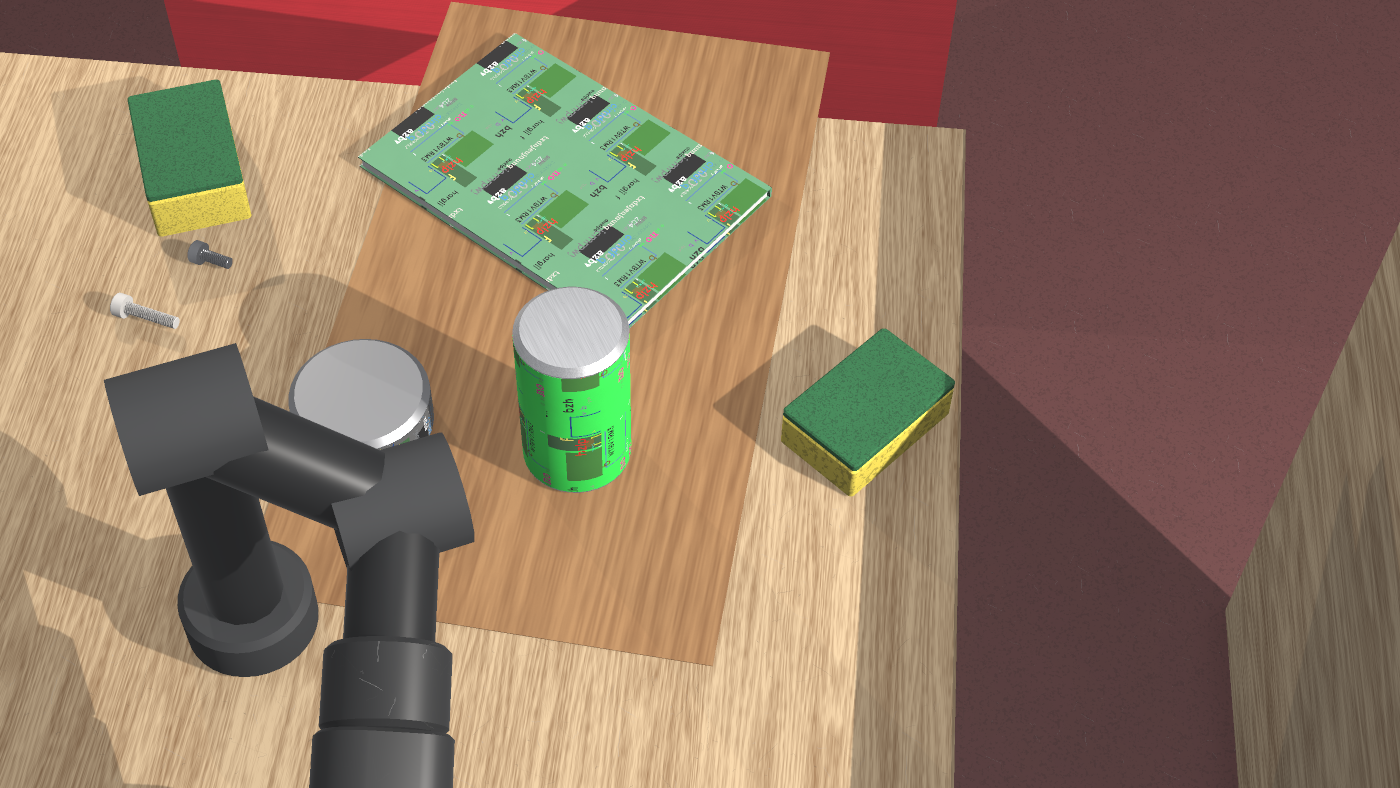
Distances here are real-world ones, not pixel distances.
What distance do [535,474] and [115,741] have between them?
0.28m

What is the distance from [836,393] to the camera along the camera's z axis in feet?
3.97

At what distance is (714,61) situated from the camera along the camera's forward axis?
56.17 inches

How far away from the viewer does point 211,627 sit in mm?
1103

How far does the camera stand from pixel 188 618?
110.6cm

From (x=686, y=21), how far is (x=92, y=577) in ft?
2.72

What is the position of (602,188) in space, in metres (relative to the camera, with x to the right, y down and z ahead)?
(-0.065, -0.138, 1.338)

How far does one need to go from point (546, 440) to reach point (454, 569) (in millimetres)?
94

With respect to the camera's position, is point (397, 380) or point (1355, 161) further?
point (1355, 161)

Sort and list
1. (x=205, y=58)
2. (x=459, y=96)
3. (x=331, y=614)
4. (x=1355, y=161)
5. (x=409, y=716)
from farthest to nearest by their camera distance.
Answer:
1. (x=1355, y=161)
2. (x=205, y=58)
3. (x=459, y=96)
4. (x=331, y=614)
5. (x=409, y=716)

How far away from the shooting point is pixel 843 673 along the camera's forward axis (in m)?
1.13

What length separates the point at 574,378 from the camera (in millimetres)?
1107

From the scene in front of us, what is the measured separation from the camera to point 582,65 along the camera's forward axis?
1422mm

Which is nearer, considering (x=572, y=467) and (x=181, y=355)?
(x=572, y=467)

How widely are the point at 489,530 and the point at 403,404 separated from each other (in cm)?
9.2

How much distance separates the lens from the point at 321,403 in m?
1.20

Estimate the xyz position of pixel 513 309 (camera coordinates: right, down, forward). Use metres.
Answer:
(-0.120, -0.054, 1.287)
